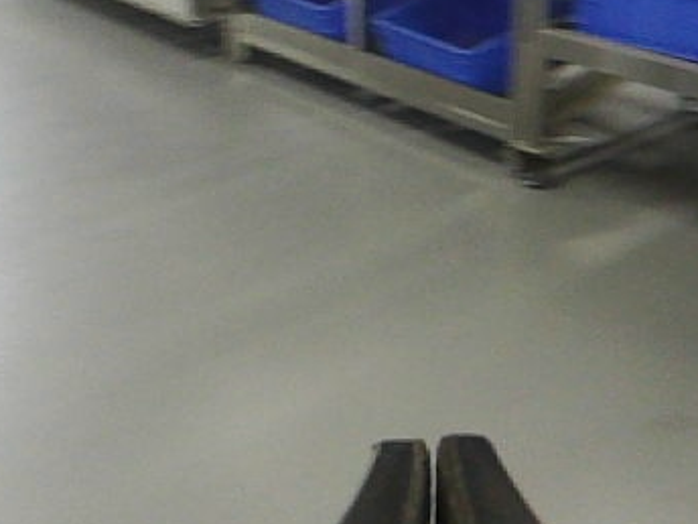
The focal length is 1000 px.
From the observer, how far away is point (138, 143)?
111.75 inches

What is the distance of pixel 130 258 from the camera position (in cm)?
222.6

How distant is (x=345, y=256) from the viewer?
7.151 feet

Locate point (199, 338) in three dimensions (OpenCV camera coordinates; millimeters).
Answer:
(-278, 143, 1914)

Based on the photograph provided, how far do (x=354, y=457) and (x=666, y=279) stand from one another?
2.715ft

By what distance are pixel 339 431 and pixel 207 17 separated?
86.38 inches

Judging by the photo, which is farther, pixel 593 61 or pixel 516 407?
pixel 593 61

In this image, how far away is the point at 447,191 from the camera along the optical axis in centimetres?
244.9

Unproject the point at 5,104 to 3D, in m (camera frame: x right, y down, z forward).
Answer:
(-1.035, -0.476, 3.149)

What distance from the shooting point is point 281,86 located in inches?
126.79

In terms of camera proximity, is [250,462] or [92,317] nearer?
[250,462]

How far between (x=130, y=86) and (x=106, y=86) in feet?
0.255

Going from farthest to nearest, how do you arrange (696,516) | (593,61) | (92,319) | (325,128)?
(325,128), (593,61), (92,319), (696,516)

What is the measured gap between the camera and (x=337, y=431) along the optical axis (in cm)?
163.6

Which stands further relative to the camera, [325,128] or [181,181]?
[325,128]

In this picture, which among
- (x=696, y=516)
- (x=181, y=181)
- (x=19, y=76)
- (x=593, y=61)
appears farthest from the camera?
(x=19, y=76)

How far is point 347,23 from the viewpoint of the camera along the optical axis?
296.5 centimetres

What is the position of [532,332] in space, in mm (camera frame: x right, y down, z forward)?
(344, 132, 1866)

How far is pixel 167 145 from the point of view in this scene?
9.233 ft

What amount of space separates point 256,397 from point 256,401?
1.3 cm

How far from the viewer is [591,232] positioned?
221.7 cm

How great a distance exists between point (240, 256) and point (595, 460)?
96.8cm

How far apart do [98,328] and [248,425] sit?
1.524 feet
